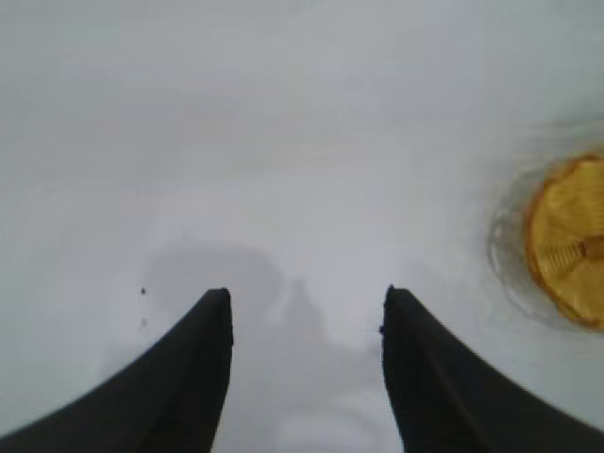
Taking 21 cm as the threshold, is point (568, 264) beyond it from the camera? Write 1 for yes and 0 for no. 1
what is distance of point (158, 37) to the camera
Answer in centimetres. Around 34.6 cm.
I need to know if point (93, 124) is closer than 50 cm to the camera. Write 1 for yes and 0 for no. 1
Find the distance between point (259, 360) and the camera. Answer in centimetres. Depth: 30.8 cm.
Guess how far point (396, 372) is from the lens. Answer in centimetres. The camera is 10.8 cm from point (396, 372).
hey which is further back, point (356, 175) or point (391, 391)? Point (356, 175) is the farther one.
